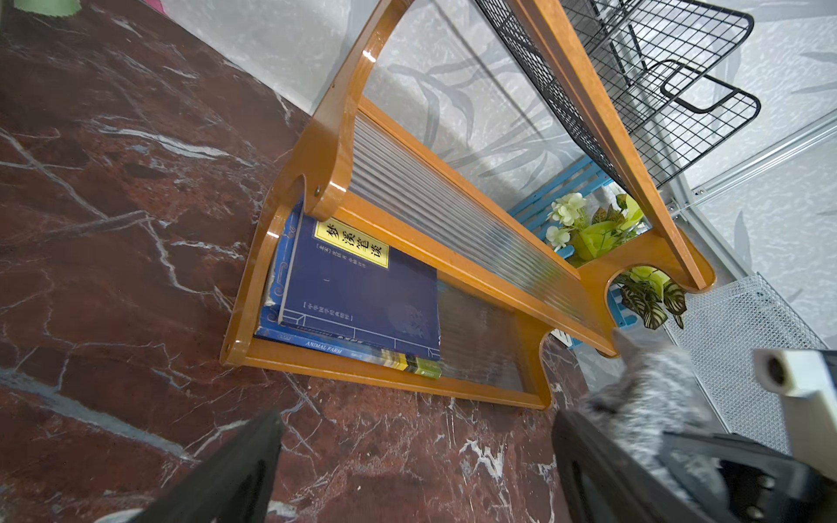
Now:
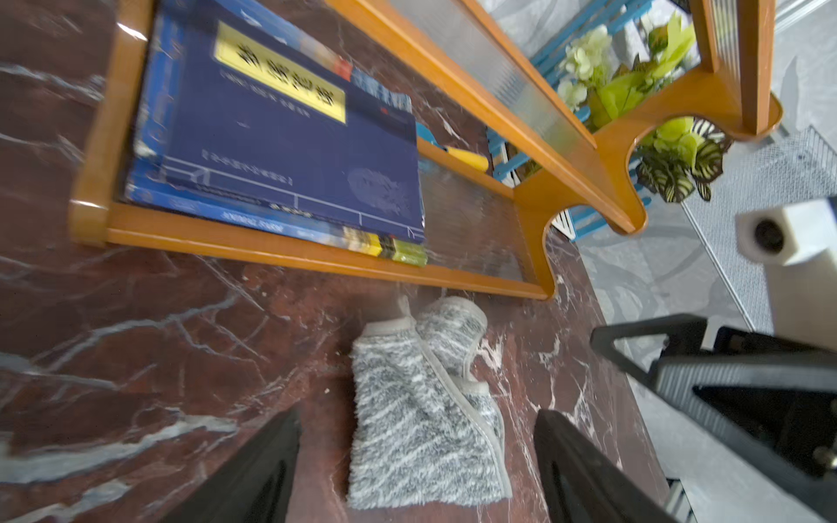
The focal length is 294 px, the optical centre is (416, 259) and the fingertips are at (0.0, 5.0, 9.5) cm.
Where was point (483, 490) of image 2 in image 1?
out of view
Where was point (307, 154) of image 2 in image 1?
[363, 296]
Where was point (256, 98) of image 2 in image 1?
[334, 259]
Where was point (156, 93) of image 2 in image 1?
[279, 262]
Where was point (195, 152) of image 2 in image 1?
[299, 304]
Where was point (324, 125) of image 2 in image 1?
[375, 273]
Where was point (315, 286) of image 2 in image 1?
[355, 394]
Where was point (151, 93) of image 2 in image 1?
[276, 263]
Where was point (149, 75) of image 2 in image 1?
[277, 252]
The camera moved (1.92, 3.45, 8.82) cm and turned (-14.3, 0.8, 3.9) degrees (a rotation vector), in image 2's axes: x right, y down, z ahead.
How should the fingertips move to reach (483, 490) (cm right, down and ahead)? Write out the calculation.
Same point in image 1: out of view, so can't triangulate
Depth by eye: about 21.5 cm
Right of the camera: about 4.9 cm
Down from the camera: about 15.8 cm
Offset = (right, down, depth) - fingertips = (4.9, 15.8, 21.5) - (0.0, 5.0, 9.5) = (4.9, 10.8, 12.0) cm
Is that point where the fingertips would close? no
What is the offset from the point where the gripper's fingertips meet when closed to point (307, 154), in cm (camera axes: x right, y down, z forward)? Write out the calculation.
Same point in image 1: (363, 296)
Lens distortion: small, but non-square pixels can throw off triangulation
Depth by eye: about 21.2 cm
Right of the camera: about -7.9 cm
Down from the camera: about -7.2 cm
Offset = (right, down, depth) - fingertips = (-7.9, -7.2, 21.2) - (0.0, 5.0, 9.5) = (-7.9, -12.2, 11.7) cm
Is that point where the fingertips would close? no
